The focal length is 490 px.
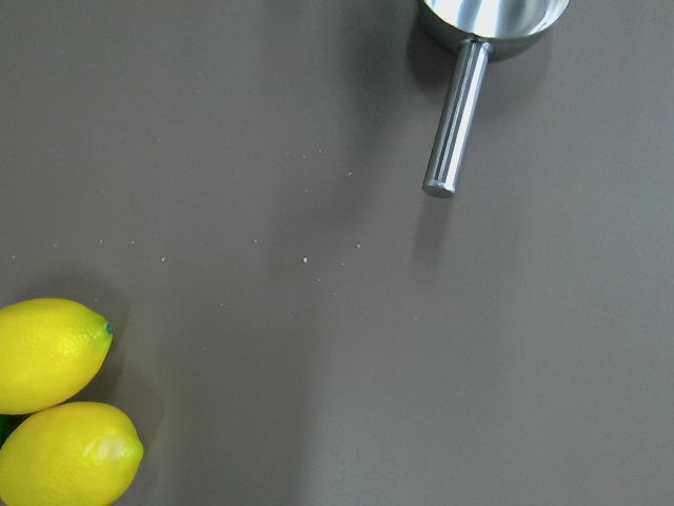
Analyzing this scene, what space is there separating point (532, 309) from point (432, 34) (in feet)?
0.620

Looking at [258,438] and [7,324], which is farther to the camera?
[258,438]

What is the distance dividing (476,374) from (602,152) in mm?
170

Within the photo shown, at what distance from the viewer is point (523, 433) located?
313mm

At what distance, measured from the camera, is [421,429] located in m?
0.317

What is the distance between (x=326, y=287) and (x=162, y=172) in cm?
13.9

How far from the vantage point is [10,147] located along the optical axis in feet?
1.131

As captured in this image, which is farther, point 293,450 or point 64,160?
point 64,160

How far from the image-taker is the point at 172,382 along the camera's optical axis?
1.073 feet

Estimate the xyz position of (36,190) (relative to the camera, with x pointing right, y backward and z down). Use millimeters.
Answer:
(-212, -341, -43)

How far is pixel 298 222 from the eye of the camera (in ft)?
1.085

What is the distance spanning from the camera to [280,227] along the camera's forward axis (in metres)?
0.331

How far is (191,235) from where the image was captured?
33.4 centimetres

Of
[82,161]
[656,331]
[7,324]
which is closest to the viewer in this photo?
[7,324]

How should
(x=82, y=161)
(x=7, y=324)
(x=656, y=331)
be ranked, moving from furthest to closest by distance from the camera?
(x=82, y=161), (x=656, y=331), (x=7, y=324)

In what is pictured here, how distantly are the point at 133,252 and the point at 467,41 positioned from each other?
25.5 centimetres

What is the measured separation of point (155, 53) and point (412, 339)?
0.880 ft

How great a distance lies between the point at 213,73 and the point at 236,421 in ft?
0.784

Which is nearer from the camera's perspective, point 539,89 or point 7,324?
point 7,324

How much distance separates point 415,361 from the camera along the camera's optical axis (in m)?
0.320

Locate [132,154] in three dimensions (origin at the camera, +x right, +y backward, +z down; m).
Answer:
(-0.144, -0.340, -0.068)

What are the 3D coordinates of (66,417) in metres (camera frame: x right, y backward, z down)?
(-0.159, -0.284, 0.097)

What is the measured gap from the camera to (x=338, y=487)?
1.039 ft
